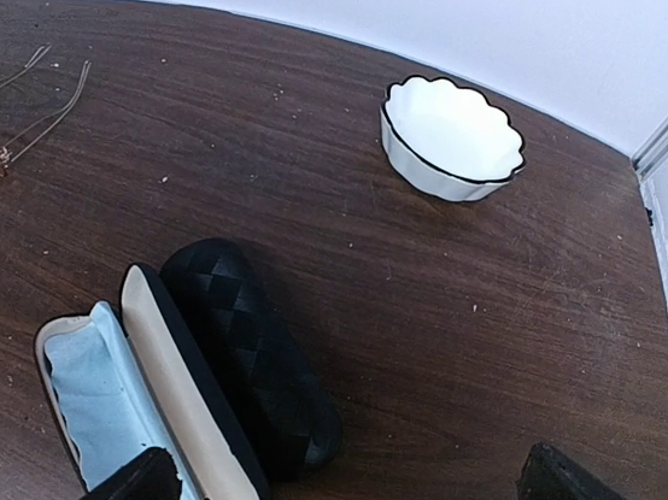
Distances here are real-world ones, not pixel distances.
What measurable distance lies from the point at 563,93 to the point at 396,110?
0.290m

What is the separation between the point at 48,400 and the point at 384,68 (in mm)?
455

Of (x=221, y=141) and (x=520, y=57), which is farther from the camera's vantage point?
(x=520, y=57)

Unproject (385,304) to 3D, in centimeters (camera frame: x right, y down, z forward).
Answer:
(3.6, 3.9, 28.8)

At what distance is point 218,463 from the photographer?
0.574ft

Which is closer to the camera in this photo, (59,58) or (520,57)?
(59,58)

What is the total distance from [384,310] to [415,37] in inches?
14.65

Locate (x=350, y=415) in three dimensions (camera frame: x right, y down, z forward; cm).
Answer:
(1.0, 10.4, 24.3)

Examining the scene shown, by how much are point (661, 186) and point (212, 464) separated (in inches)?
25.65

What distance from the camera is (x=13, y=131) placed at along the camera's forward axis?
311 mm

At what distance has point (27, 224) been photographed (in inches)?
10.50

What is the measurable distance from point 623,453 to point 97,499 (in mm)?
364

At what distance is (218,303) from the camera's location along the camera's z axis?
22.8 cm

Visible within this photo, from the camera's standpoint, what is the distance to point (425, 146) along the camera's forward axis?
0.375 metres

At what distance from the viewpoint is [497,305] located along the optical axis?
0.997ft

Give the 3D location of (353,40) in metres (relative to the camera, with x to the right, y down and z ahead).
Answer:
(0.024, -0.268, 0.476)

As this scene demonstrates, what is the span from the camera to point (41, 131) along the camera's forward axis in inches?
12.44

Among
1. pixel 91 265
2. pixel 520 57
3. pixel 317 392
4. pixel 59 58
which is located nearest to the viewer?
pixel 317 392

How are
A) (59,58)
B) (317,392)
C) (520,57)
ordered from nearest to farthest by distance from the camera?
1. (317,392)
2. (59,58)
3. (520,57)

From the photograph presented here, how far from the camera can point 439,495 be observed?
222 millimetres

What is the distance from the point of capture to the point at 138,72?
1.237 feet

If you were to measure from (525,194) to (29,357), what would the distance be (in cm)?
44.8
